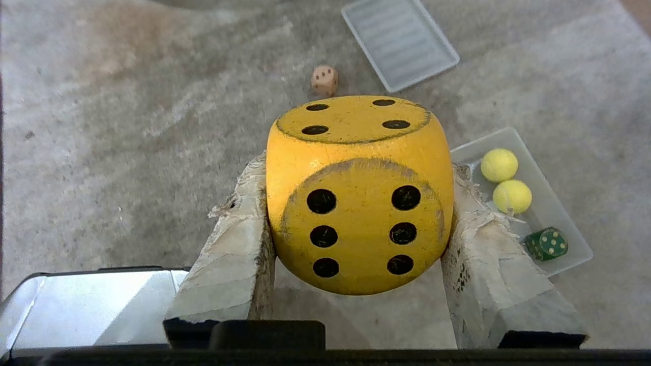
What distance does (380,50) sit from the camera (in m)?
0.787

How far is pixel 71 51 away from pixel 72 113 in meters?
0.196

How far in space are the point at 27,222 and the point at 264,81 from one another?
644mm

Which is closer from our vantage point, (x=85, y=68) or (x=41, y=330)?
(x=41, y=330)

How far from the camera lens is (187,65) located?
2.732 ft

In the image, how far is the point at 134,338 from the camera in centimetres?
41.8

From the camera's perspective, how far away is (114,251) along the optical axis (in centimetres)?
71.5

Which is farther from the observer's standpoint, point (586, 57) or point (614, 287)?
point (586, 57)

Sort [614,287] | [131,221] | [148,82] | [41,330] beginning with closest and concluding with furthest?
1. [41,330]
2. [614,287]
3. [131,221]
4. [148,82]

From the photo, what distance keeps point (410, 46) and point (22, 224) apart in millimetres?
1005

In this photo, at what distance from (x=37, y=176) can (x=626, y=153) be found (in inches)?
52.16

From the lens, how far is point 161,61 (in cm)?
84.5

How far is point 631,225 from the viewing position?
0.626m

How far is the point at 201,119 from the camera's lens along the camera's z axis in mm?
785

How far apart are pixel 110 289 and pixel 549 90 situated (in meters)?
0.906

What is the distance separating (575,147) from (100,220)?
3.450ft

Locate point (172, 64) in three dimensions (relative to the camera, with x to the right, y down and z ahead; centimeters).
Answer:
(-39.8, -30.9, 83.8)

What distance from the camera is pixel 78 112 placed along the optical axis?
827 millimetres

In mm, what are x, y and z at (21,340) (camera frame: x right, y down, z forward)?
(-405, 206, 431)

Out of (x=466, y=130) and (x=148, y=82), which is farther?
(x=148, y=82)

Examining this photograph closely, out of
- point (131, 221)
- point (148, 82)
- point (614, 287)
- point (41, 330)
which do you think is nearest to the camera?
point (41, 330)

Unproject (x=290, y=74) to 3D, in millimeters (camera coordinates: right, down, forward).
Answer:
(-88, -267, 794)

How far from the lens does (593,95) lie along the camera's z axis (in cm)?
70.7
